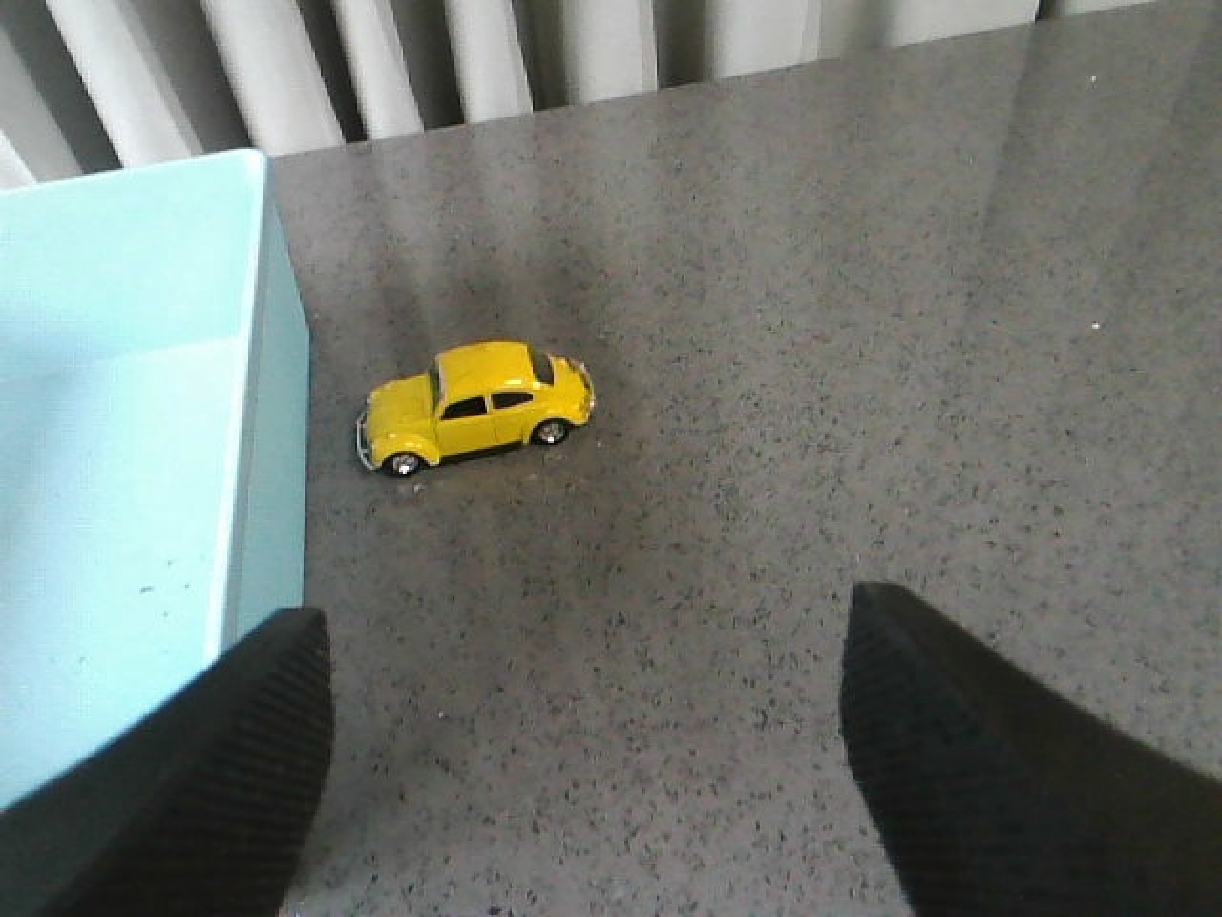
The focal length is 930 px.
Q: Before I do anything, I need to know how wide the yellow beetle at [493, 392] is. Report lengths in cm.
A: 4.9cm.
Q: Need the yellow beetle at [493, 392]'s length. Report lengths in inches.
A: 4.3in.
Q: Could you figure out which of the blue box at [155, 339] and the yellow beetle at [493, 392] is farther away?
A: The blue box.
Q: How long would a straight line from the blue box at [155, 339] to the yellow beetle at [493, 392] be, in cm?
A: 21.1cm.
